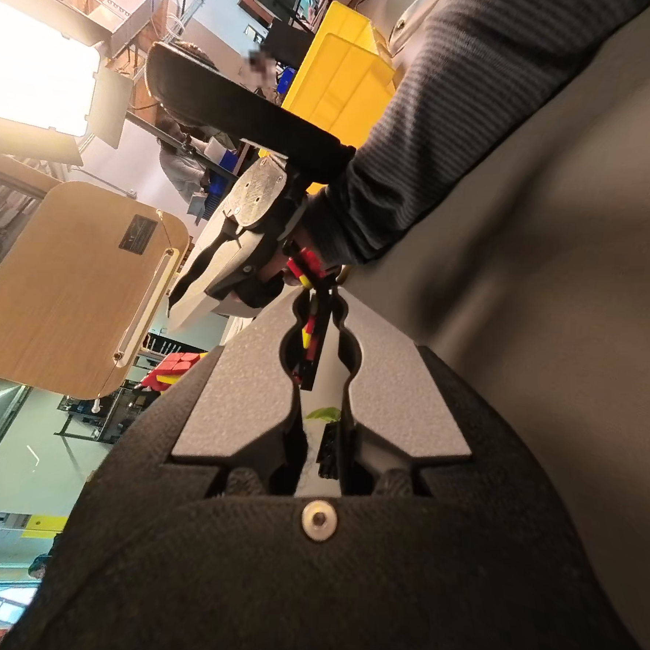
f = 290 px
Quick check: how far is point column 176, row 236 from point column 304, row 56 (inches)? Digits only.
=> 79
Estimate the camera's range to point column 294, row 24. Give it in inches. Digits only.
=> 87
Distance to point column 29, row 212 exceeds distance to point column 376, row 395 by how much (inches)? Digits only.
=> 130
How much distance separates the camera from point column 176, row 236 (inches)? Digits only.
=> 21
Between point column 496, row 307 and point column 29, row 212, how far is it (inches)? Digits only.
=> 196
